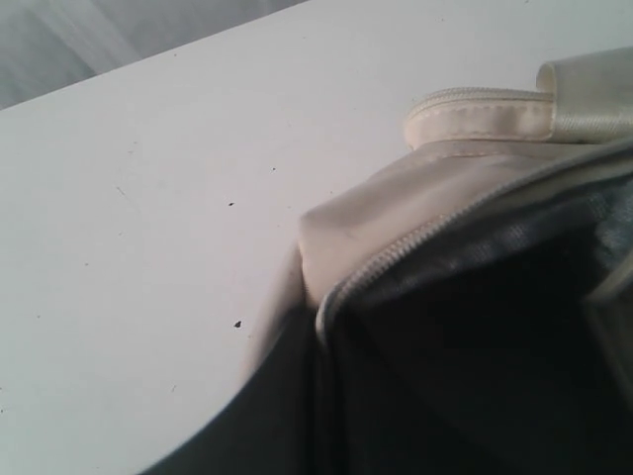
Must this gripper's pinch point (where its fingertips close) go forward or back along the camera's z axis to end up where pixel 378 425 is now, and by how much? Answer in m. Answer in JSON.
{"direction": "back", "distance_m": 0.049}

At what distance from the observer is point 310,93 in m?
0.38

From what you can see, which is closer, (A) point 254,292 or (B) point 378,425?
(B) point 378,425

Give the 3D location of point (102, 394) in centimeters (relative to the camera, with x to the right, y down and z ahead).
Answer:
(-13.3, 11.2, 30.9)

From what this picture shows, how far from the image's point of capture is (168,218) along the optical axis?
14.36 inches

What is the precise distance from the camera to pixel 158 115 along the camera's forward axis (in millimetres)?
426

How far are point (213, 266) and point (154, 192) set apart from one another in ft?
0.30

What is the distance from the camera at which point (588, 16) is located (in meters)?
0.34

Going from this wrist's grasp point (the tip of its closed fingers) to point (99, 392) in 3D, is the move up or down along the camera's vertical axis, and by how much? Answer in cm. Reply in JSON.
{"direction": "down", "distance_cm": 7.9}

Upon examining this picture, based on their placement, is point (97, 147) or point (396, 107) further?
point (97, 147)

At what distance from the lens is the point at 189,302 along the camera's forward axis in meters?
0.32

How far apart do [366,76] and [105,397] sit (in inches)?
11.26

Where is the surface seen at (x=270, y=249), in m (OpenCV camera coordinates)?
(-0.029, 0.023, 0.324)

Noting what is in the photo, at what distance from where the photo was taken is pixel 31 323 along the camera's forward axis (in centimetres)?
35.5

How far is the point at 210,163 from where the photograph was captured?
14.94 inches

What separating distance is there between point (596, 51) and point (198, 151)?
0.29 m

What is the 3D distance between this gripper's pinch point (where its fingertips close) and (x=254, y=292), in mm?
197

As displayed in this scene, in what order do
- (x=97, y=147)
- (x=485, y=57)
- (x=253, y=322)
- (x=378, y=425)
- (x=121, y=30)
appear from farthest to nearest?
(x=121, y=30), (x=97, y=147), (x=485, y=57), (x=253, y=322), (x=378, y=425)

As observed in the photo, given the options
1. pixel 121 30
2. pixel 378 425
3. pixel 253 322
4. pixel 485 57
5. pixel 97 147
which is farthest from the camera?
pixel 121 30

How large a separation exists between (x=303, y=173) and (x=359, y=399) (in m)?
0.28

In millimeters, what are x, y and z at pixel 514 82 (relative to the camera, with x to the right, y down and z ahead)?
(134, -89, 328)

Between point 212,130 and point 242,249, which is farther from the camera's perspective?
point 212,130

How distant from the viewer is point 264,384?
3.27 inches

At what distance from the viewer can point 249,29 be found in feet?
1.46

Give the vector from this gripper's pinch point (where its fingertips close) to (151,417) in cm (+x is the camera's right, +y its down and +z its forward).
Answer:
(-9.8, 8.7, 17.2)

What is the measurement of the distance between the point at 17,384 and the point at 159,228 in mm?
139

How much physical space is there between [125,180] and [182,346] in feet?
0.53
